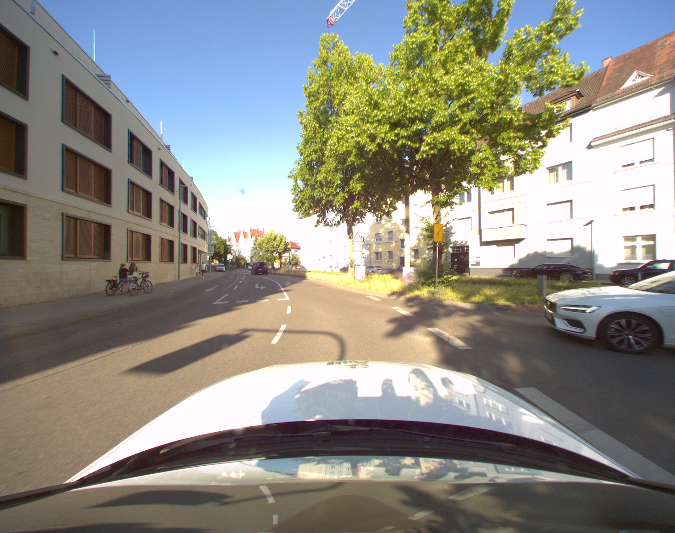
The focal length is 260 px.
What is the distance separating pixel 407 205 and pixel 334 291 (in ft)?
24.2

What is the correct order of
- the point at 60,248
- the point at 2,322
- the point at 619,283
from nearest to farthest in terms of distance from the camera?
the point at 619,283 → the point at 2,322 → the point at 60,248

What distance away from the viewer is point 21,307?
938 cm

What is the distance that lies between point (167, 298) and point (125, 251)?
622cm

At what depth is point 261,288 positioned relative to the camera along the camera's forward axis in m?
17.0

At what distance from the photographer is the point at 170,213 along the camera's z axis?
23.0 meters

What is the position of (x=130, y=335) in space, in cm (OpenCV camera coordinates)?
(-469, 154, 599)

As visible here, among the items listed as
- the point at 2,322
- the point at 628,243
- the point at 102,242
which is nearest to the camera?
the point at 2,322

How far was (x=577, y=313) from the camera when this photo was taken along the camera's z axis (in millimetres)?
4426

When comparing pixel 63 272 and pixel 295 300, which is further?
pixel 63 272

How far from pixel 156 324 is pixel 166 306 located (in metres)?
3.64

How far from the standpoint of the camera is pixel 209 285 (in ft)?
66.5

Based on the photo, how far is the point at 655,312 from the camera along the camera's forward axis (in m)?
3.90

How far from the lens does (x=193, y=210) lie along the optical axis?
1234 inches

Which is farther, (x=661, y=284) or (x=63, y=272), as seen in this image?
(x=63, y=272)

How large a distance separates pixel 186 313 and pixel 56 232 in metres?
8.09

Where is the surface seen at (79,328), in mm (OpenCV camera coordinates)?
(-6744, 1595, 6953)

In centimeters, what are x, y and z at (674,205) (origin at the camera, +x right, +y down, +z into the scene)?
(2207, -396, 1605)

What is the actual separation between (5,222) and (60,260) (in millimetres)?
2107

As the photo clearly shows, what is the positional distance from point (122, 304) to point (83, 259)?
4.90 metres

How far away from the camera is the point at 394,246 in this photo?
37715mm

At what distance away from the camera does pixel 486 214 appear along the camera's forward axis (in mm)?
25355

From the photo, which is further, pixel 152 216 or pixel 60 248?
pixel 152 216
